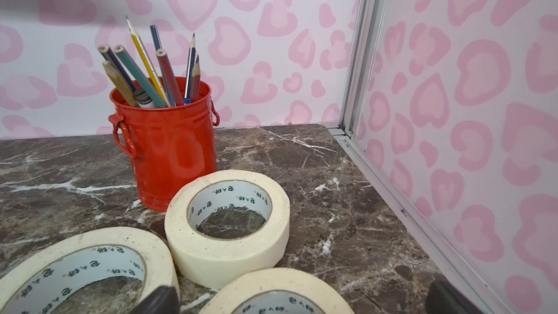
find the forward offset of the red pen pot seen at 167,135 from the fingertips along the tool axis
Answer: 15.9 cm forward.
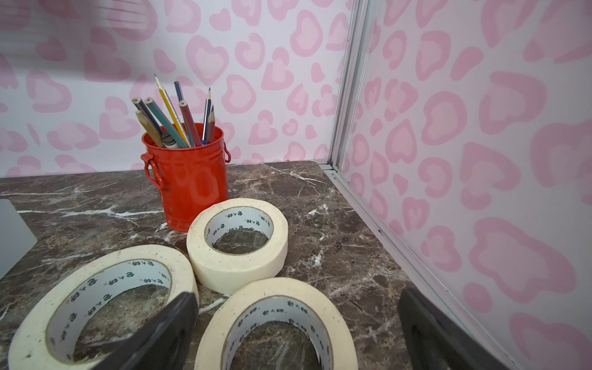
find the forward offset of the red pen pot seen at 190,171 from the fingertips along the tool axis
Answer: 16.1 cm forward.
